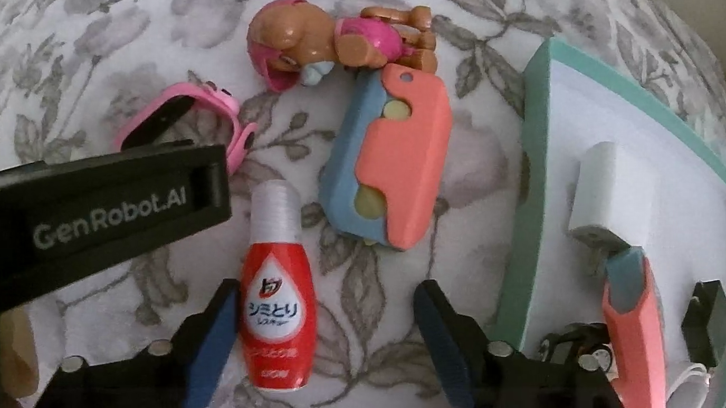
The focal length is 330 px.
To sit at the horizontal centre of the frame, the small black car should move left.
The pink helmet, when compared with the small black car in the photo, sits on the left.
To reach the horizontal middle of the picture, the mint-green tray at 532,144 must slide left.
